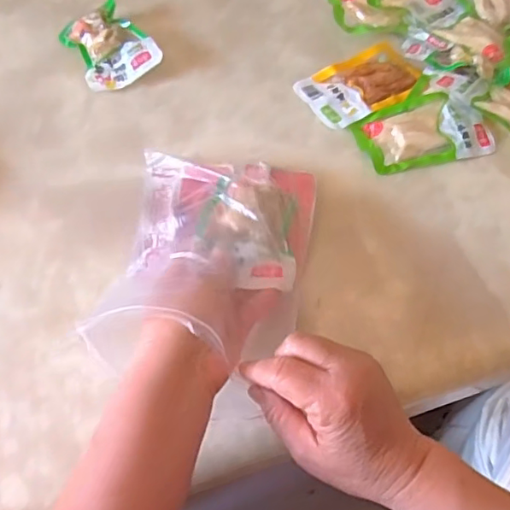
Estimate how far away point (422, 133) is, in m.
0.545
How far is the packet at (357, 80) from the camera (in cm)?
58.8
